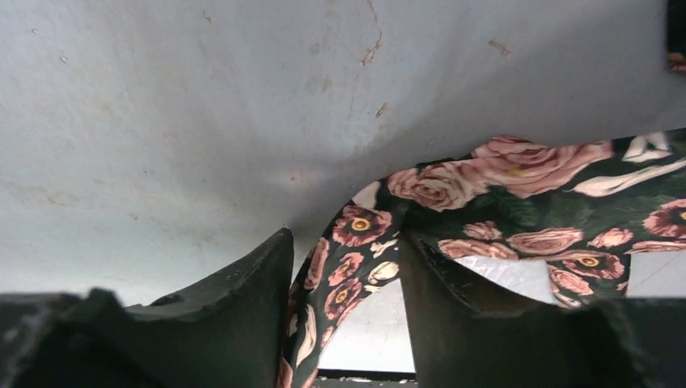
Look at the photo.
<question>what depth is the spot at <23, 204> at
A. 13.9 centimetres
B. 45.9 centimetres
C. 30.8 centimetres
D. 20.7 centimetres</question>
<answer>A.</answer>
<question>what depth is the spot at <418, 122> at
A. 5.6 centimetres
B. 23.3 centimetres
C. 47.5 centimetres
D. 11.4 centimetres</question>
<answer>D.</answer>
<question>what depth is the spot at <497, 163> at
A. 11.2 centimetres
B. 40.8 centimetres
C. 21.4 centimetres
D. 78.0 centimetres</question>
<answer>A.</answer>
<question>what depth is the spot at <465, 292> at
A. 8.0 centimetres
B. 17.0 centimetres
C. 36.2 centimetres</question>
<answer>A.</answer>
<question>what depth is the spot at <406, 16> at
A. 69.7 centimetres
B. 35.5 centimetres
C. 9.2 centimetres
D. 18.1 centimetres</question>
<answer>C.</answer>
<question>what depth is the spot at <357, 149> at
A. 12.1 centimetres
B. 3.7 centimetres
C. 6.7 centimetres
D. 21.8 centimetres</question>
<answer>A.</answer>
